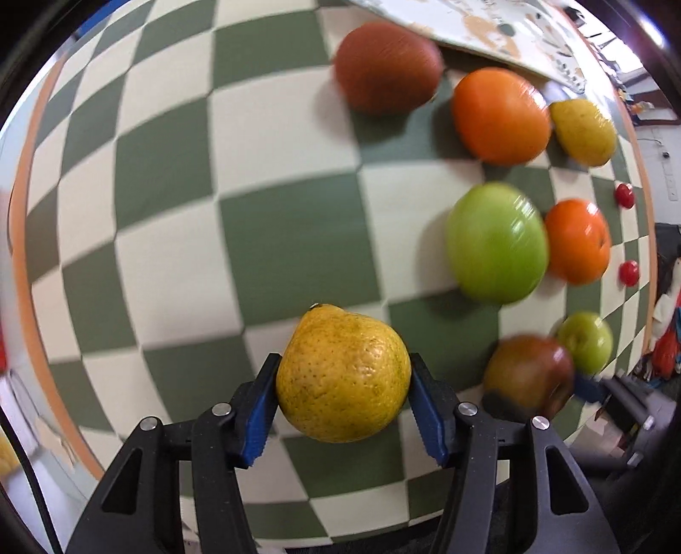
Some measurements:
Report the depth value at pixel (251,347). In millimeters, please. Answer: roughly 141 millimeters
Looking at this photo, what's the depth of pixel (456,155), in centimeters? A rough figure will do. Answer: roughly 14 centimeters
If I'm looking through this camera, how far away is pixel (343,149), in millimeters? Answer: roughly 132 millimeters
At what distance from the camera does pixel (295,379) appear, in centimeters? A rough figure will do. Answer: roughly 9 centimeters
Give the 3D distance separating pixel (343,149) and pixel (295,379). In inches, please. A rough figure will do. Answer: roughly 5 inches
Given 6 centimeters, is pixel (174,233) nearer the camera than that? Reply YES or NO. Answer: NO
